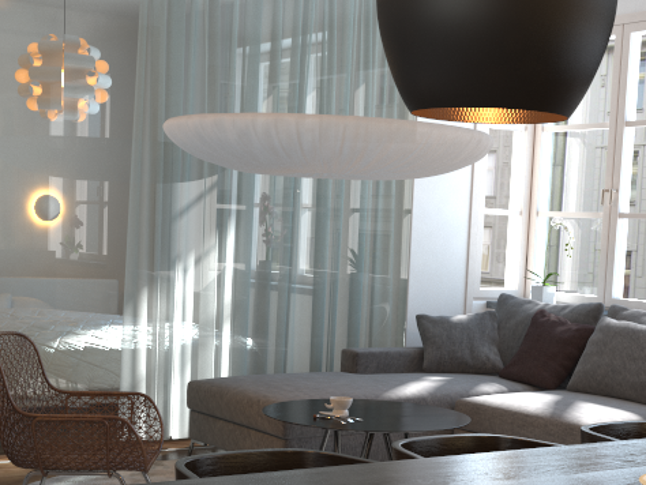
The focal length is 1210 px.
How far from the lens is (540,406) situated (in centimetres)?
559

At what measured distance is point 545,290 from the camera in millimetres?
7276

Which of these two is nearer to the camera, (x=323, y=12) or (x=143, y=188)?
(x=143, y=188)

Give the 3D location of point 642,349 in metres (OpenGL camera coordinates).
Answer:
(1.57, -0.52, -5.86)

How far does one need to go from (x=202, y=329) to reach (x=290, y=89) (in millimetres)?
1402

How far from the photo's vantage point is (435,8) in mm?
1960

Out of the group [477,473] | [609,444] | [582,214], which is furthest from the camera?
[582,214]

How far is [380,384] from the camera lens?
6.04 m

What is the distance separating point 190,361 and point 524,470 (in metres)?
3.91

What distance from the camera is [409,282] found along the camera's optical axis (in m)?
7.23

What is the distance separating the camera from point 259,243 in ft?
21.8

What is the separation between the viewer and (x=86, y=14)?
607cm

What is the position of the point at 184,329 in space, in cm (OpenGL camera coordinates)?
(-73, -46, -641)

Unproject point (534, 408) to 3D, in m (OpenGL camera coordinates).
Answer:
(0.99, -0.77, -5.57)

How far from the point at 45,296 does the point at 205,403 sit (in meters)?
0.94

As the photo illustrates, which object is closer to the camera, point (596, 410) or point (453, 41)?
point (453, 41)

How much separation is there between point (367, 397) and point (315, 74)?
200 centimetres

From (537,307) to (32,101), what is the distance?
2939 mm

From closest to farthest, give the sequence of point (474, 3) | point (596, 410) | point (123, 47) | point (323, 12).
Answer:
point (474, 3) → point (596, 410) → point (123, 47) → point (323, 12)

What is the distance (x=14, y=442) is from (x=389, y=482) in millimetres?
2607

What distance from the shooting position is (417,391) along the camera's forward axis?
5932 millimetres

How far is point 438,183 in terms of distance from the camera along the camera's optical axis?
7.32 metres

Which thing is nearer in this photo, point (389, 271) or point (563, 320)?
point (563, 320)
